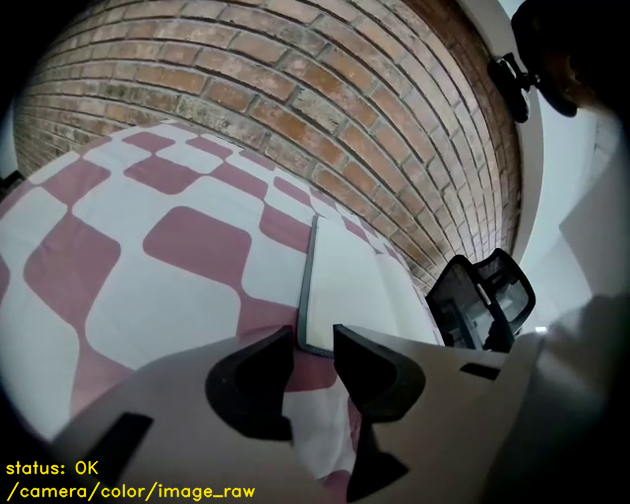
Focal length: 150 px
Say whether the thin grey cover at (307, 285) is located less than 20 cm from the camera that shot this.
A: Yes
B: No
A
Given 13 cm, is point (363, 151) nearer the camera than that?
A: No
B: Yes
A
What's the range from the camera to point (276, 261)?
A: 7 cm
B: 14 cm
B
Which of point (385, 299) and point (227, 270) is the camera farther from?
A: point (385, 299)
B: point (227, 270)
A
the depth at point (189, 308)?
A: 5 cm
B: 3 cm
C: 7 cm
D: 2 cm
C
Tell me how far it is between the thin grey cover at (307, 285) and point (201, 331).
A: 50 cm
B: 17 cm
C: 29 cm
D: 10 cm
D
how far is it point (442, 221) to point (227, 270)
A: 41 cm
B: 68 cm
B
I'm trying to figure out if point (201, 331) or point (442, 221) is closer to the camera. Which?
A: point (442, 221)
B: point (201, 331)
B
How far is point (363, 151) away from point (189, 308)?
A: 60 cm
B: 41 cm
B
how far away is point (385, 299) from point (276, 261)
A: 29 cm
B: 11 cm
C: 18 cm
C
